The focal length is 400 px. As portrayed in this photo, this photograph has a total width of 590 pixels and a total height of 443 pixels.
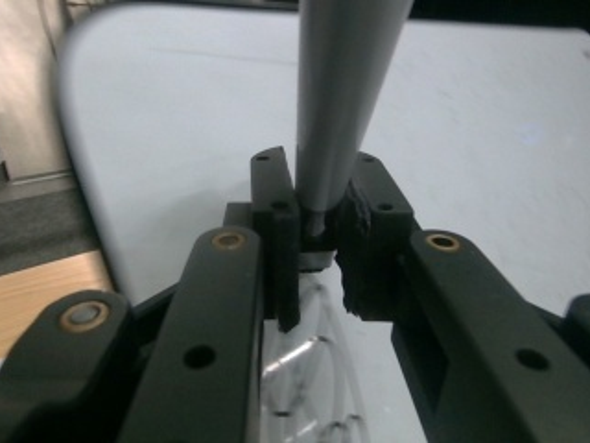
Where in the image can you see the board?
(493,139)

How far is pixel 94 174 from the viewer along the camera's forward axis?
0.326ft

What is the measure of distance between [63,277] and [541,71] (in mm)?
384

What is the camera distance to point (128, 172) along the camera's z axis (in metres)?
0.104

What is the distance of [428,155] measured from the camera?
0.563ft

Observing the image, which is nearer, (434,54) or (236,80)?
(236,80)

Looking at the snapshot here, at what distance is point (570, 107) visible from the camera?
10.29 inches

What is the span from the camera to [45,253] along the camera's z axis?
115.8cm

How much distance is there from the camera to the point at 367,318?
9.4cm

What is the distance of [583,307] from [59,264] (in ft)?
1.223

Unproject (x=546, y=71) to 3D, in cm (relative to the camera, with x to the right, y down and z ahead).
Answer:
(16.0, -9.6, 25.7)

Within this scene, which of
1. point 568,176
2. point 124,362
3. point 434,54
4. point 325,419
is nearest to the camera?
point 124,362

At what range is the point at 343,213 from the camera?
0.099 metres

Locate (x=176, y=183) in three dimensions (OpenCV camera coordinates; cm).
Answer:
(-3.3, -1.0, 10.9)

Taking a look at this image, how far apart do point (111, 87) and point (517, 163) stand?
0.634 ft

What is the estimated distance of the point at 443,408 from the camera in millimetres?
66

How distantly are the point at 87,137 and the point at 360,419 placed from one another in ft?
0.365

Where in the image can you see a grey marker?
(347, 95)

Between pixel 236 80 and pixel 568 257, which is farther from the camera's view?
pixel 568 257
